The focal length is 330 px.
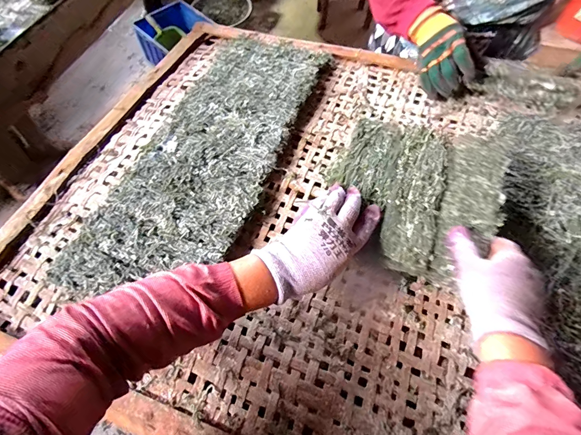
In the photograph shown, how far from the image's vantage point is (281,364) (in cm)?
40.7

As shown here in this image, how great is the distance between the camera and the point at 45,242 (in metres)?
0.475

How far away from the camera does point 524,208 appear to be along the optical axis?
51.1 centimetres

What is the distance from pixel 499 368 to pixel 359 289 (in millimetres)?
195

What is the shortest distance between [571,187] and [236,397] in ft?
1.916

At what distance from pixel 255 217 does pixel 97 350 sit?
277mm

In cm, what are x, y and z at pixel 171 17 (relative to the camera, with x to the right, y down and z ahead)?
(-75.6, -126.9, 203.3)

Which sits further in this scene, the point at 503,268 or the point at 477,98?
the point at 477,98

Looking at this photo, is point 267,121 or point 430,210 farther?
point 267,121

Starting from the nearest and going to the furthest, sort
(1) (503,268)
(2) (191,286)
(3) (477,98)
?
(2) (191,286), (1) (503,268), (3) (477,98)

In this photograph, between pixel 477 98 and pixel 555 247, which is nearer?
pixel 555 247

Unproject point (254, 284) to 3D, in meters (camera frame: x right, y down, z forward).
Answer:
(-0.038, 0.070, 0.337)

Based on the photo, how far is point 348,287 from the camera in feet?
1.502

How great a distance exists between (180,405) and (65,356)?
186mm

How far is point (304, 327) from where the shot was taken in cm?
43.2

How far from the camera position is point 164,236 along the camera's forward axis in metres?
0.457

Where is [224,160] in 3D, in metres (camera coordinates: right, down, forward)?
(-0.108, -0.093, 0.526)

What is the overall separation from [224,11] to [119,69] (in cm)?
87.1

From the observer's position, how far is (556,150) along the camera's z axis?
57.2cm

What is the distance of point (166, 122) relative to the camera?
1.895 ft

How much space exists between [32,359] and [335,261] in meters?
0.273

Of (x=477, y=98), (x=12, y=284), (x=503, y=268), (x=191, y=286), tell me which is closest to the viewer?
(x=191, y=286)

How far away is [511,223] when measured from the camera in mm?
495
